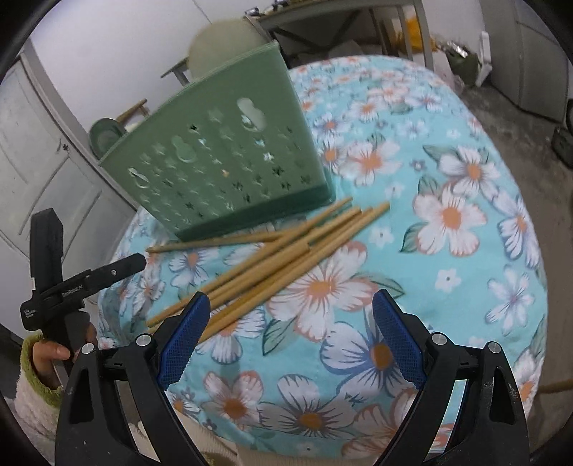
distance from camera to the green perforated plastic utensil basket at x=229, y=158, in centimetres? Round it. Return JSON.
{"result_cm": 16}
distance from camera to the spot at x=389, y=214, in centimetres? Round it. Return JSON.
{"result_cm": 16}
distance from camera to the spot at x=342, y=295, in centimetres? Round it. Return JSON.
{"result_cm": 14}
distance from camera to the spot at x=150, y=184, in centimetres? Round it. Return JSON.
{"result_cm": 17}
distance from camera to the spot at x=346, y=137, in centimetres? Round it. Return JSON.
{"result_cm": 24}
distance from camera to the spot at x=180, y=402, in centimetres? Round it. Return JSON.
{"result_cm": 14}
